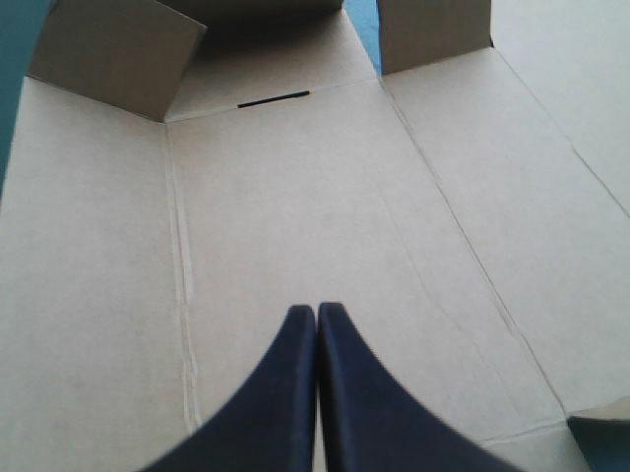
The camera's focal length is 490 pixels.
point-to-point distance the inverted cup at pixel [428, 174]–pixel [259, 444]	not in view
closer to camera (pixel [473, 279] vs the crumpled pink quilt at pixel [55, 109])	not visible
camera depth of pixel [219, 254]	32 centimeters
